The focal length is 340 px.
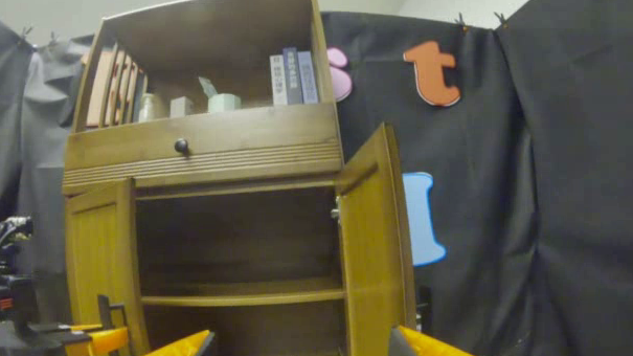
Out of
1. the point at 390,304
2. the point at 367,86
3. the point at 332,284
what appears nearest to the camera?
the point at 390,304

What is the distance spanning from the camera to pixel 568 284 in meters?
0.75

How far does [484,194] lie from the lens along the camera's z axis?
3.084 ft

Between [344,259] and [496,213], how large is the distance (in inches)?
26.29

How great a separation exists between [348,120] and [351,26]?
1.427ft

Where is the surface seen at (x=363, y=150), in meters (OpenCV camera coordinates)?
(0.051, -0.034, 0.360)

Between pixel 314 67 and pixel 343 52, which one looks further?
pixel 343 52

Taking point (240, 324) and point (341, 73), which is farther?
point (341, 73)

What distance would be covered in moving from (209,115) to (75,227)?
12.85 inches

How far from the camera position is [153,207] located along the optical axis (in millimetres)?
797

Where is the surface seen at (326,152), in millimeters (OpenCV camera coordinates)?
(17, -46, 524)

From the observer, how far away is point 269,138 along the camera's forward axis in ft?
1.74

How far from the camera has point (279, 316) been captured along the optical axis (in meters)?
0.80

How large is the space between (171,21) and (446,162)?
0.91m

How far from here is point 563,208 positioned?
0.82 metres

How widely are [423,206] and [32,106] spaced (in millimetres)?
1290

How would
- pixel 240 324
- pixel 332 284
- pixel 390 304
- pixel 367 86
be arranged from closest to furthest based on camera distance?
1. pixel 390 304
2. pixel 332 284
3. pixel 240 324
4. pixel 367 86

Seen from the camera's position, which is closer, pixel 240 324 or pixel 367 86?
pixel 240 324

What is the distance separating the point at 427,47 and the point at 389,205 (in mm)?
1041

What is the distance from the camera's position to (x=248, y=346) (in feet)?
2.56

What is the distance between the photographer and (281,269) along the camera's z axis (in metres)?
0.82

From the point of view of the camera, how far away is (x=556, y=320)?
759mm

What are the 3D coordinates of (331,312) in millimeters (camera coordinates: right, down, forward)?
(42, 401, 815)
